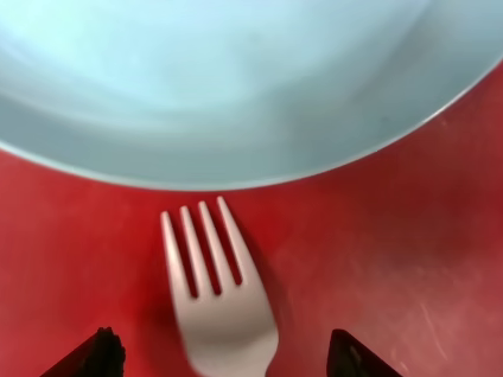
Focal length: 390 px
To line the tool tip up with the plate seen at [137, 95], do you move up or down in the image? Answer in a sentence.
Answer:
To point straight at the plate, the robot's hand shifts in its camera picture up.
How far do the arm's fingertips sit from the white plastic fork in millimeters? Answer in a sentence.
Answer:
Right now, the white plastic fork is 15 mm from the gripper tips.
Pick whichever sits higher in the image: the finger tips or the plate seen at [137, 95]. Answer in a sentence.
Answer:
The plate seen at [137, 95] is higher in the image.
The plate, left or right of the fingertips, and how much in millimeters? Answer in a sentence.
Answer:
The lateral shift required before the jaws line up with the plate is 22 mm left.
